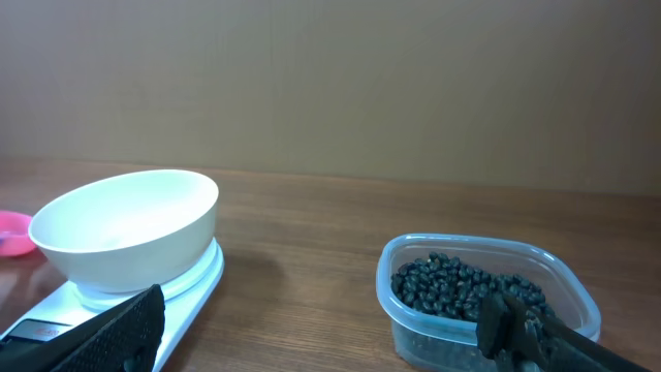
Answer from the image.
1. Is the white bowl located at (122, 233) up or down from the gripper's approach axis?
To aim directly at the white bowl located at (122, 233), the end effector must shift, in its own frame, down.
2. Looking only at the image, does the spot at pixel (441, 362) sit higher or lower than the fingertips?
The spot at pixel (441, 362) is lower in the image.
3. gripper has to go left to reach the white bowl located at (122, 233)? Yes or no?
Yes.
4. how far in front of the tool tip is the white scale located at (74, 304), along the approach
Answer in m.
Roughly 0.167 m ahead of the tips.
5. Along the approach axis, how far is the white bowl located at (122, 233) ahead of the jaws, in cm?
That'd be 25.6 cm.
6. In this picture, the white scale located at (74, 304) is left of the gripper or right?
That's left.
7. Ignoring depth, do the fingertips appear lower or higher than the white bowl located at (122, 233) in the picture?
The fingertips are lower in the picture.
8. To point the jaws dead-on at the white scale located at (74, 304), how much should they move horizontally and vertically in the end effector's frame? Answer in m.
It's 0.242 m to the left and 0.164 m down in the gripper's frame.
